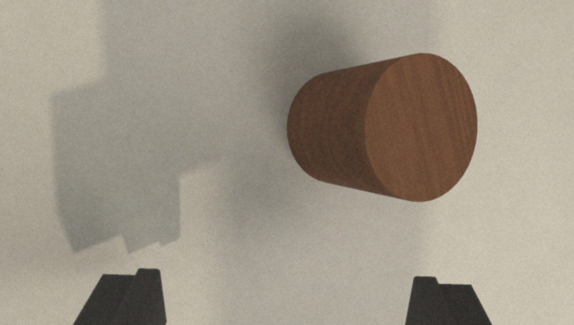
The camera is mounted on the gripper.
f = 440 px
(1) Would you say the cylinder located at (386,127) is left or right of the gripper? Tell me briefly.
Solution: Right, I think.
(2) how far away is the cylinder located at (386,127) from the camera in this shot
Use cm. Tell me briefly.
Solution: Somewhere near 12.3 centimeters.
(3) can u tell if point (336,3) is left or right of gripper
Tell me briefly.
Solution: Right.
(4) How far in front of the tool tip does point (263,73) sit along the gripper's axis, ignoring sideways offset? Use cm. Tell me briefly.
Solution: 6.2 centimeters.
